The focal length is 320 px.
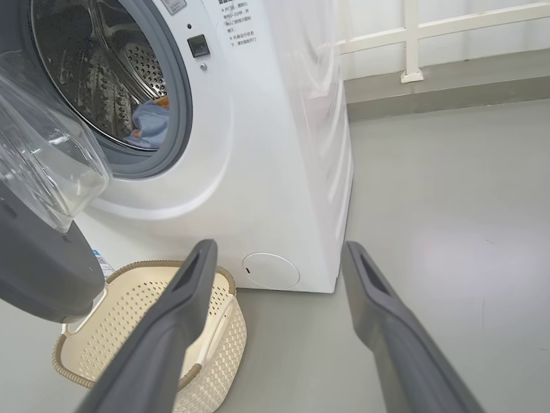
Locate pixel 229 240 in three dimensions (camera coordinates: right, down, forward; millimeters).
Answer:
(-76, 57, 524)

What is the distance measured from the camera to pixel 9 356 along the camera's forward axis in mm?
673

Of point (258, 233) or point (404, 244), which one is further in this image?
point (404, 244)

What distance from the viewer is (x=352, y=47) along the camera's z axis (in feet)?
3.273

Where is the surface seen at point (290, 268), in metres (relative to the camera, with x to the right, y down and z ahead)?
(0.026, 0.104, 0.531)

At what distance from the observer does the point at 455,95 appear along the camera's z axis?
937mm

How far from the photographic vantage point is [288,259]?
51.8 cm

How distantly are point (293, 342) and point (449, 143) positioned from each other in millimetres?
679

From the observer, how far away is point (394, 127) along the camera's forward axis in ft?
3.269

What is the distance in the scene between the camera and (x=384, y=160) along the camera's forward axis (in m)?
0.860

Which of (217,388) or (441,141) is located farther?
(441,141)

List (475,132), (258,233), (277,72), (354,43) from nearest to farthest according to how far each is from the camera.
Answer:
1. (277,72)
2. (258,233)
3. (475,132)
4. (354,43)

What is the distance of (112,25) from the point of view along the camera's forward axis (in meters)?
0.571

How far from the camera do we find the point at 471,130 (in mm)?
858

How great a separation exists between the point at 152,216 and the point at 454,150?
753 millimetres

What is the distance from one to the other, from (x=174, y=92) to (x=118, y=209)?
282mm

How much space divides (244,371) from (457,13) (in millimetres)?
1132

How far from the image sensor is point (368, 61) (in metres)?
1.073

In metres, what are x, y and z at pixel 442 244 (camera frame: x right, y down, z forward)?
(0.317, 0.071, 0.594)

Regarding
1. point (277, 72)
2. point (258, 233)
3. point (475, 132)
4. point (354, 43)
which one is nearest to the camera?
point (277, 72)

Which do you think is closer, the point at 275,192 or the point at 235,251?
the point at 275,192

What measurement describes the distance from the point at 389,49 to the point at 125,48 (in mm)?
839

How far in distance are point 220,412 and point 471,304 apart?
0.414m
